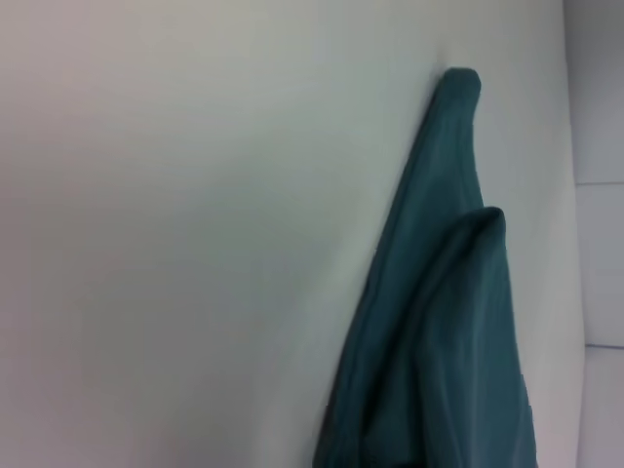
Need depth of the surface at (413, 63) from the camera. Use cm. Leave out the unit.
25.3
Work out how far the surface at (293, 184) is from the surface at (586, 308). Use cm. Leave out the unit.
106.1
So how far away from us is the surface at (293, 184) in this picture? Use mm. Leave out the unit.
161
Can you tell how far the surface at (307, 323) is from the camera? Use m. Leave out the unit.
0.167
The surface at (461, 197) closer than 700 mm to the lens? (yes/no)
Yes
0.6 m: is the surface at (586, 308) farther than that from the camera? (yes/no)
Yes
